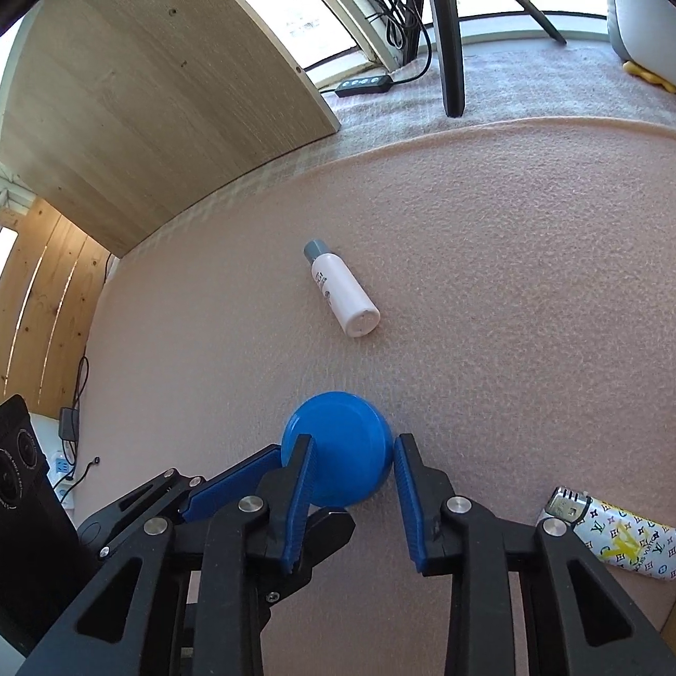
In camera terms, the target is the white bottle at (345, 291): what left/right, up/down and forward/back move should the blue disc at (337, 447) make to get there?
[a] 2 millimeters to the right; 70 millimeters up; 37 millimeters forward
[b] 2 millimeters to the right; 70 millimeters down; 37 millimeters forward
a
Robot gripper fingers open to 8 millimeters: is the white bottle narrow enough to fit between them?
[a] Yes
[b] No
b
